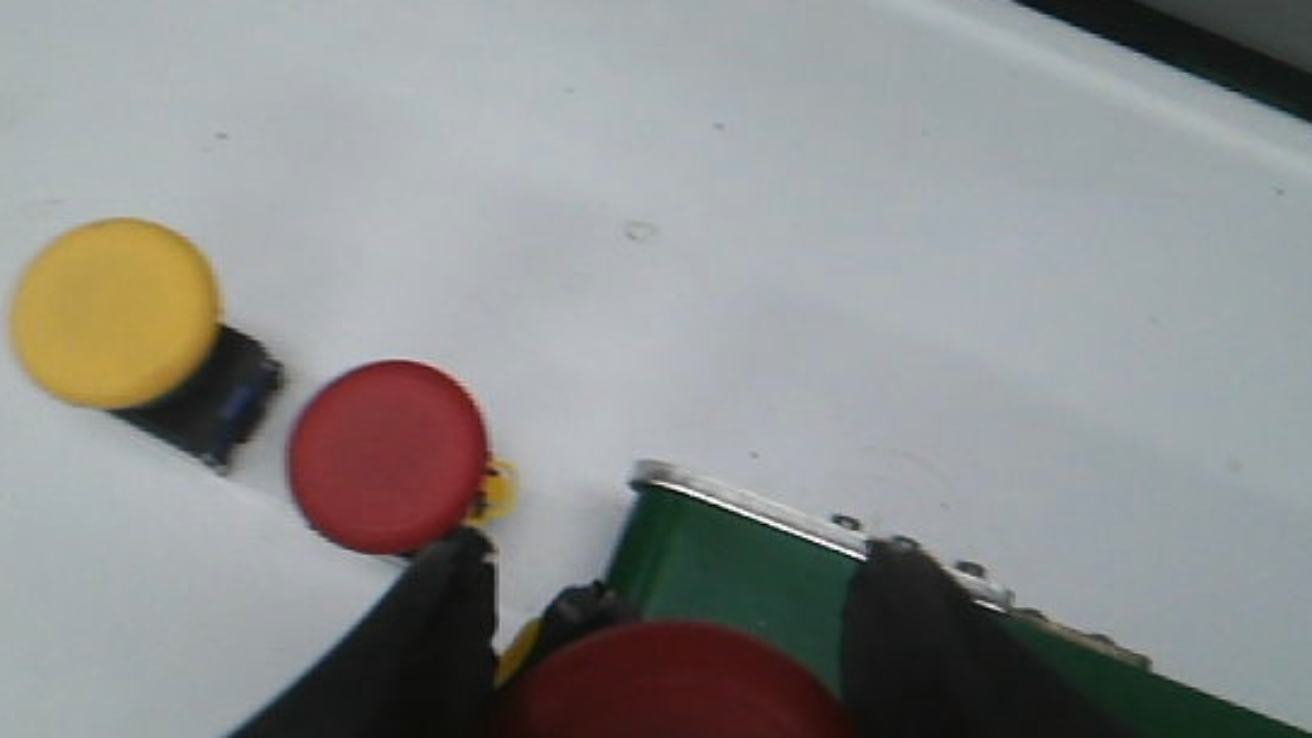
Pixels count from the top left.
If the robot kept only the right half of the image, would the yellow button @ (116,312) still be visible?
A. yes
B. no
B
If this camera image were flipped horizontally once, which side of the yellow button @ (116,312) would the large round red button @ (389,447) be on: right or left?
A. right
B. left
B
Would the large round red button @ (389,447) have a bigger row number than the yellow button @ (116,312) in an image array where row 0 is the top?
A. no
B. yes
B
In a coordinate system for this image where y increases upward, would the large round red button @ (389,447) get a lower y value than the yellow button @ (116,312)?
A. no
B. yes
B
